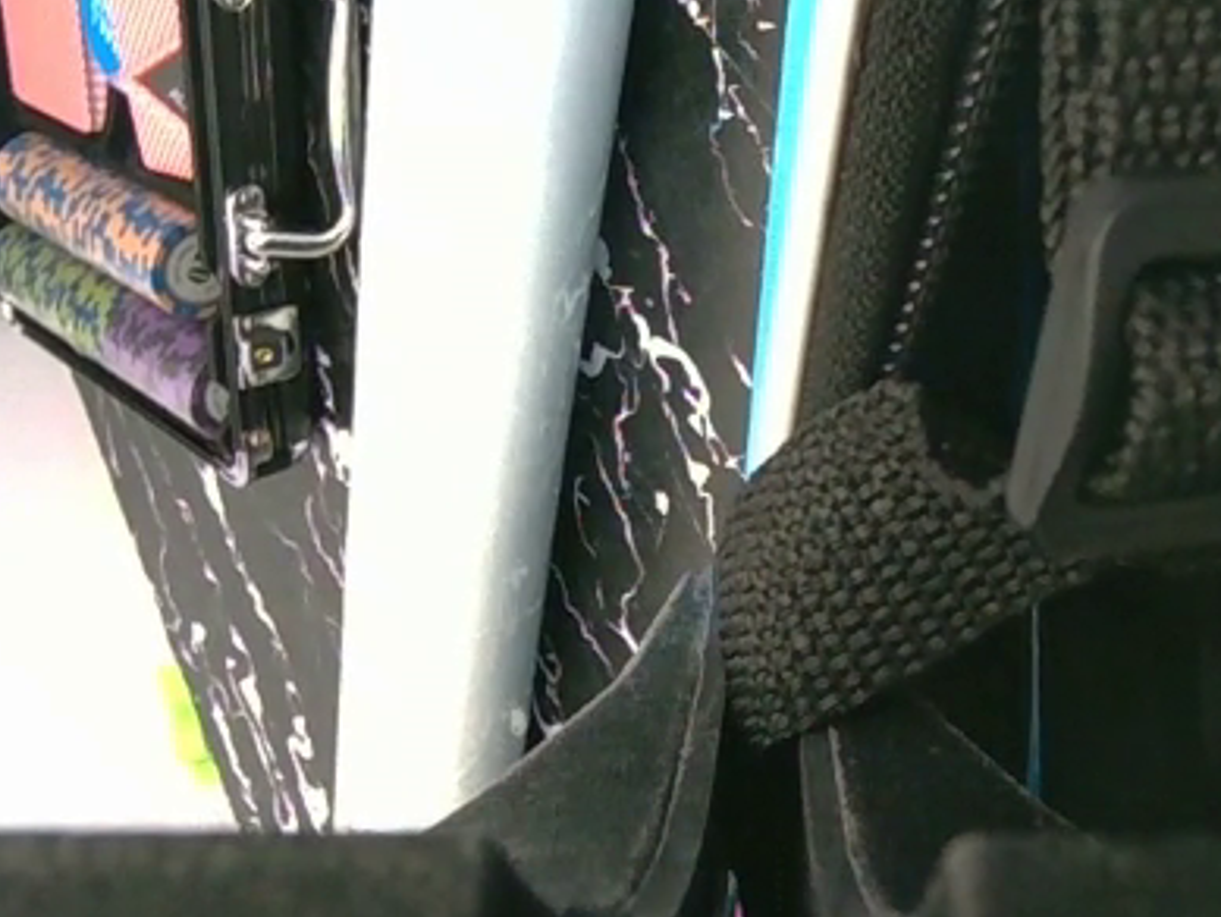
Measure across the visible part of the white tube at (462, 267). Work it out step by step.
Real size ≈ 6.2 cm
Opposite edges: (363, 260), (589, 276)
Apparent size = √((589 − 363)² + (276 − 260)²) = 227 px
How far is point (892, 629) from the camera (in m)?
0.100
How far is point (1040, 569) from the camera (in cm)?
9.6
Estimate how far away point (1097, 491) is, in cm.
8.4
